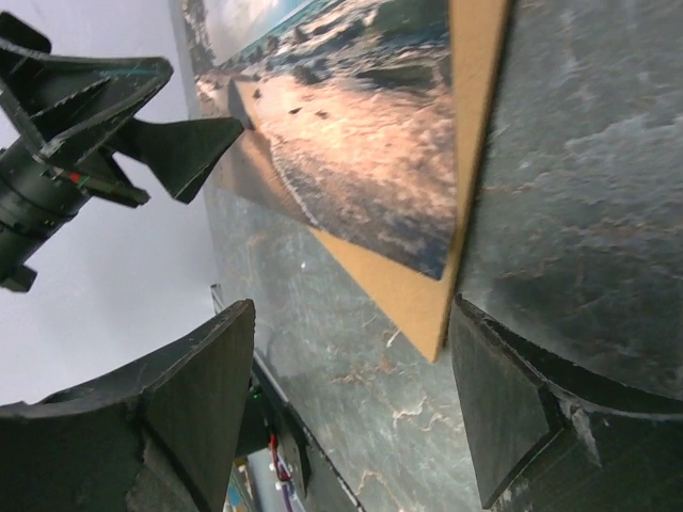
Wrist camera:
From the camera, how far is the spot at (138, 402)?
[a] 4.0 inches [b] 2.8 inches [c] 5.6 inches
[b] 2.8 inches

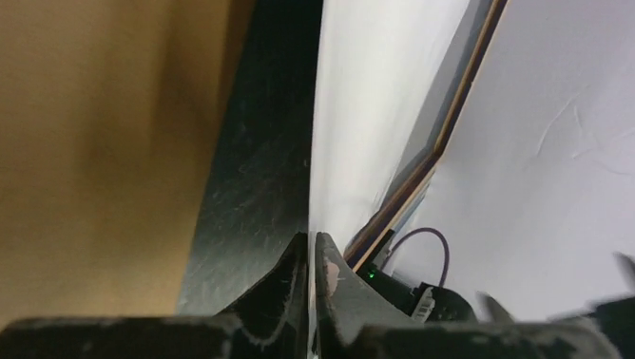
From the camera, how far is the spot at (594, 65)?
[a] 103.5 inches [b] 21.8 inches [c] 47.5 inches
[b] 21.8 inches

